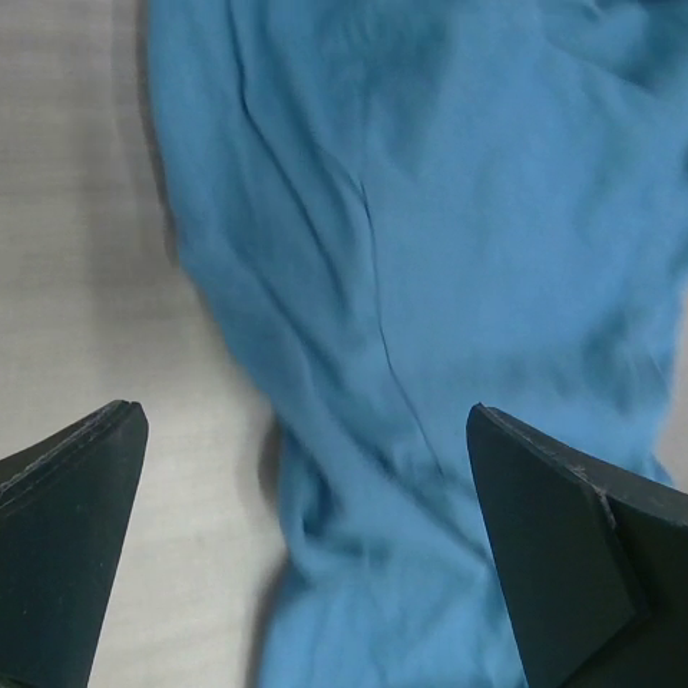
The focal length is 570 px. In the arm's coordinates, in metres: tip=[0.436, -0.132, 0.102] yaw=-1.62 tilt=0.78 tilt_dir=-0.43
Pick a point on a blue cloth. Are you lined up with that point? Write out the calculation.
Blue cloth: pixel (446, 204)
Going straight down, the gripper lands at: (247, 370)
Offset right in the image ≈ 0.081 m
Offset up in the image ≈ 0.062 m
Image right, in the arm's axes = (cos(yaw), sin(yaw)) = (cos(-1.62), sin(-1.62)) = (-0.049, -0.999)
Image up, in the arm's axes = (-sin(yaw), cos(yaw)) = (0.999, -0.049)
Move = offset right * image right + offset up * image up = 0.081 * (-0.049, -0.999) + 0.062 * (0.999, -0.049) = (0.058, -0.084) m
New position = tip + move = (0.436, -0.132) + (0.058, -0.084) = (0.494, -0.216) m
Length of the move = sqrt(0.058^2 + (-0.084)^2) = 0.102 m
Lined up (within 0.02 m)? 0.102 >= 0.02, so no
